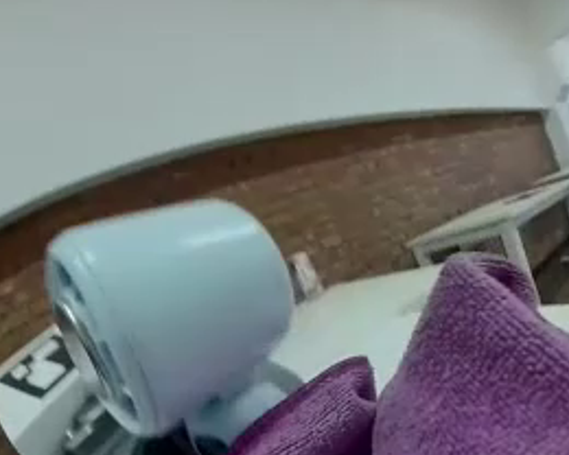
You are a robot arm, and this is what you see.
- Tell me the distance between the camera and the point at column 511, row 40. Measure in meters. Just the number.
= 2.41
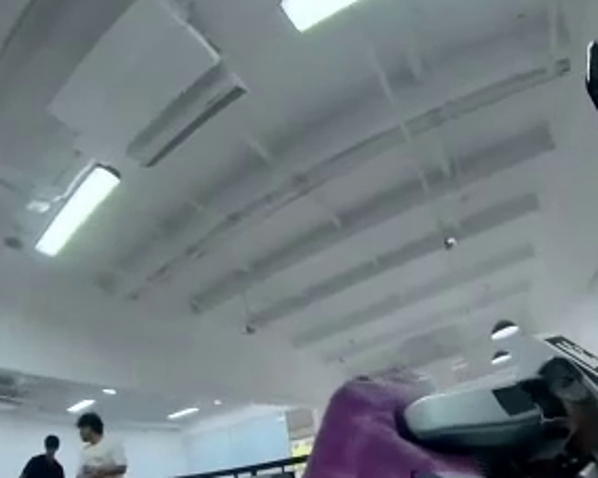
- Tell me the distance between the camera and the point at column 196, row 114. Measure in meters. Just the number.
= 1.84
